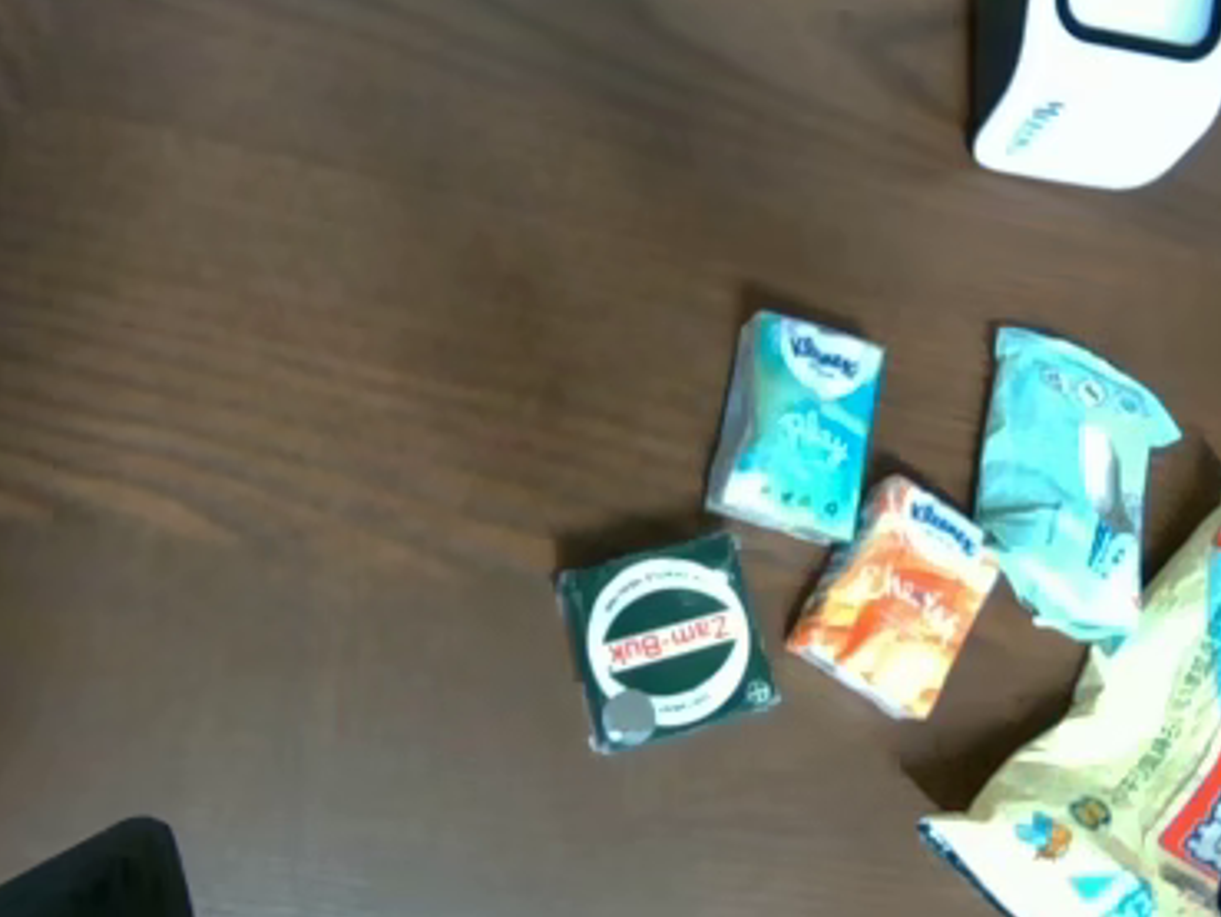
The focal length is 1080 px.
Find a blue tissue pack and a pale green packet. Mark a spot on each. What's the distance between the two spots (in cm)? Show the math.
Blue tissue pack: pixel (795, 432), depth ≈ 37.6 cm
Pale green packet: pixel (1080, 422), depth ≈ 40.6 cm
Offset in the image plane ≈ 11.0 cm
Depth offset = 40.6 − 37.6 = 3.0 cm
Straight-line distance = √(offset in the image plane² + depth offset²) = √(11.0² + 3.0²) = 11.4 cm
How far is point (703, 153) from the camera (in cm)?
42.7
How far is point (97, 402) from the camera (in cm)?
35.9
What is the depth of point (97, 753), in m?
0.339
